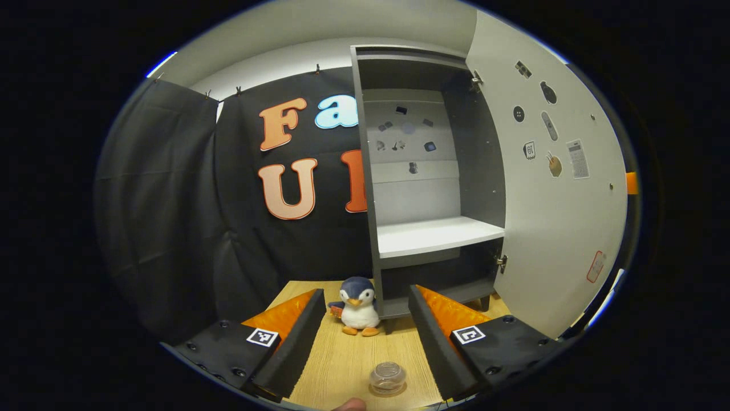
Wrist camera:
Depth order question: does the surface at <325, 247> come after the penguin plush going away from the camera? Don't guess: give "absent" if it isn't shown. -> Yep.
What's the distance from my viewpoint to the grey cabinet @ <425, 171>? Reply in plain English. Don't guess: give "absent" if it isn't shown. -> The camera sees the grey cabinet @ <425, 171> at a depth of 655 mm.
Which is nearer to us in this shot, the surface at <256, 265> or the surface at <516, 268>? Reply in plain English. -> From the camera's viewpoint, the closer of the surface at <256, 265> and the surface at <516, 268> is the surface at <516, 268>.
